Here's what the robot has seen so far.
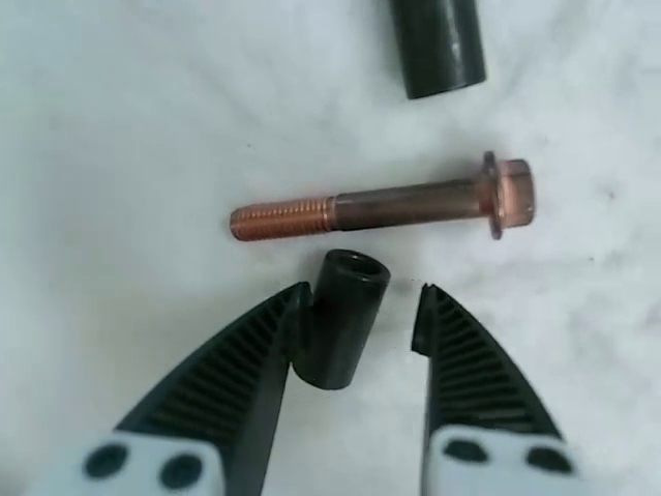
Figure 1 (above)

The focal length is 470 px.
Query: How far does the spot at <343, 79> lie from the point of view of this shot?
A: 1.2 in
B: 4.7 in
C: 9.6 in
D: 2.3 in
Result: B
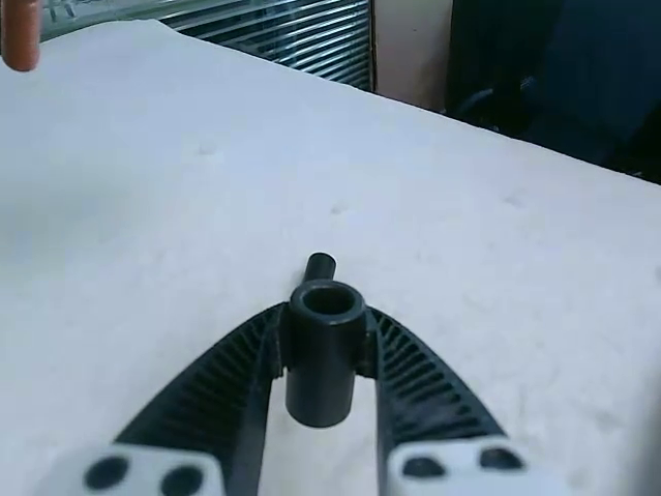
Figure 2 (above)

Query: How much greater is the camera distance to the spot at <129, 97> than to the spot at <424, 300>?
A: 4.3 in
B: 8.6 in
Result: B
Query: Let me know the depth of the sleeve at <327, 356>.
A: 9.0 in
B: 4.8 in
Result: B
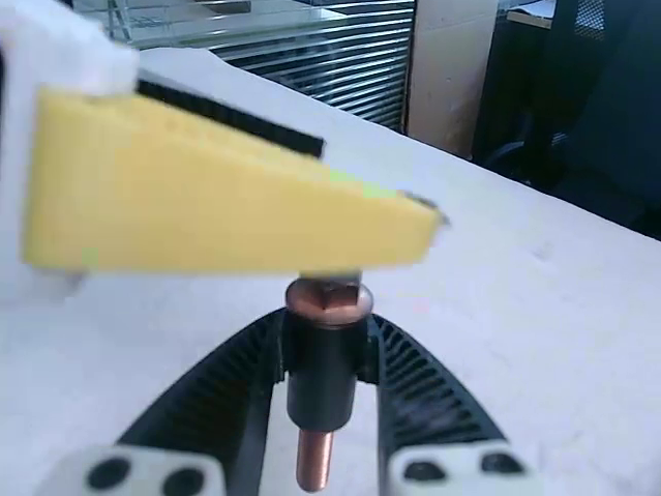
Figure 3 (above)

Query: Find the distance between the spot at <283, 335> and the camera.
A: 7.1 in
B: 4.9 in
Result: B
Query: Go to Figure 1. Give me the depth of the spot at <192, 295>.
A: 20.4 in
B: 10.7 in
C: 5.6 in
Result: C
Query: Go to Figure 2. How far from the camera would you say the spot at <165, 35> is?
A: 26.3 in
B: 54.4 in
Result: A
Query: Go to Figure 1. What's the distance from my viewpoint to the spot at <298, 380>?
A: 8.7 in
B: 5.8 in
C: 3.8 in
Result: B
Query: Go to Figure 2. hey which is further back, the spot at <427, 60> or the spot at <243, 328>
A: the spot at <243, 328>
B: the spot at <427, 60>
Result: B
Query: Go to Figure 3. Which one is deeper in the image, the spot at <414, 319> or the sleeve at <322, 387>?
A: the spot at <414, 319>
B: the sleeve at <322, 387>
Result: A
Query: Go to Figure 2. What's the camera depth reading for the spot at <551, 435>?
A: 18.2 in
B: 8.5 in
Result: B
